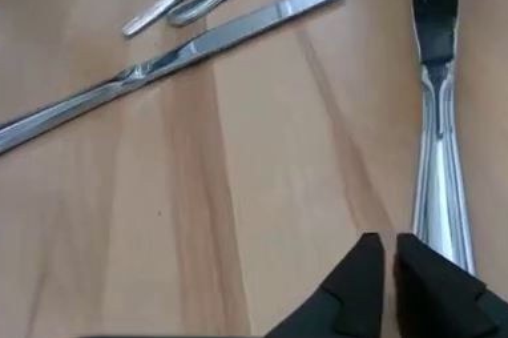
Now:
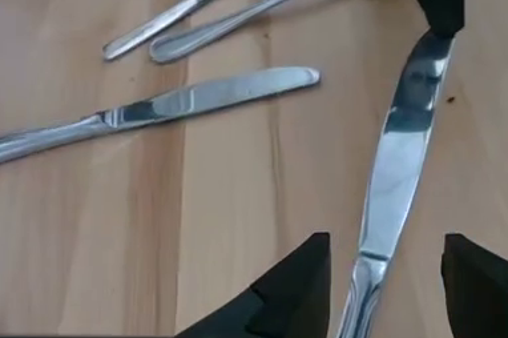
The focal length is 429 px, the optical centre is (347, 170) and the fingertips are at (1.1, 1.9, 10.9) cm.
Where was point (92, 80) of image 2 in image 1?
[115, 55]
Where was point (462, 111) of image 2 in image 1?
out of view
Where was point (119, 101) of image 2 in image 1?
[143, 62]
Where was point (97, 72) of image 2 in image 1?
[119, 48]
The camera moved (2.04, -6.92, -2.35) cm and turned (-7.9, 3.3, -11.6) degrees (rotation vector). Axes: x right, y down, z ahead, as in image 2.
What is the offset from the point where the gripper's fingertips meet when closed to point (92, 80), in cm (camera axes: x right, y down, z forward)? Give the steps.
In image 1: (115, 55)
Lens distortion: small
With the camera's turn undone = (115, 55) rotated by (7.9, -3.3, 11.6) degrees = (105, -68)
Disparity in y = -68 - 80 = -148 px
Pixels from centre = -68 - 170 = -238 px
Depth = (focal length × move down - pixels from centre × move ahead) / disparity = (429 × (-6.92) - (-238) × (-2.35)) / (-148) = (-2968.68 - 559.3) / (-148) = -3527.98 / (-148) = 23.8 cm
Right of the camera ≈ -14.3 cm
Down from the camera ≈ -5.1 cm
Offset = (right, down, depth) - fingertips = (-14.3, -5.1, 23.8) - (1.1, 1.9, 10.9) = (-15.4, -7.0, 12.9) cm
Between the fingers? no
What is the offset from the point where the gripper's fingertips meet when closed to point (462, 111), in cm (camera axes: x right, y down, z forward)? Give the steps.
In image 1: out of view, so can't triangulate
Estimated depth ≈ 20.5 cm
Right of the camera = (x - centre x) × depth / focal length = (462 - 347) × 20.5 / 429 = 5.5 cm
Down from the camera = (y - centre y) × depth / focal length = (111 - 170) × 20.5 / 429 = -2.8 cm
Offset = (right, down, depth) - fingertips = (5.5, -2.8, 20.5) - (1.1, 1.9, 10.9) = (4.4, -4.7, 9.6) cm
Between the fingers? no
